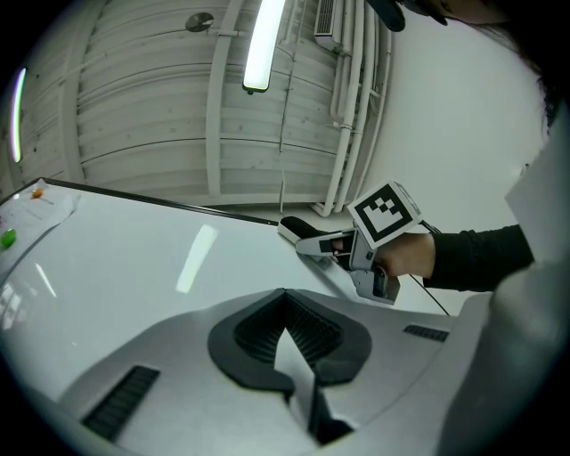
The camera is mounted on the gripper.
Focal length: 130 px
[request] How far is point (x=297, y=247) from where the picture was taken?
a) 23.6cm
b) 42.5cm
[reply] a
[request] Point (x=187, y=180) — depth?
a) 59.2cm
b) 112.3cm
c) 31.2cm
[reply] b
[request] What distance separates point (x=196, y=272) from point (x=175, y=192)?
a) 67.0cm
b) 147.1cm
[reply] b
[request] Checking: how far is point (x=247, y=268) from my camera right now?
a) 69.1cm
b) 17.3cm
c) 34.5cm
d) 138.2cm
[reply] b
[request] What margin of depth does point (x=321, y=131) have over point (x=196, y=272)?
a) 119.0cm
b) 216.4cm
[reply] a
[request] Okay, point (x=303, y=165) versus point (x=175, y=192): which one's closer to the camera?
a) point (x=303, y=165)
b) point (x=175, y=192)
[reply] b
[request] How far does point (x=297, y=247) sit from point (x=321, y=131)?
a) 352.8cm
b) 162.8cm
[reply] b
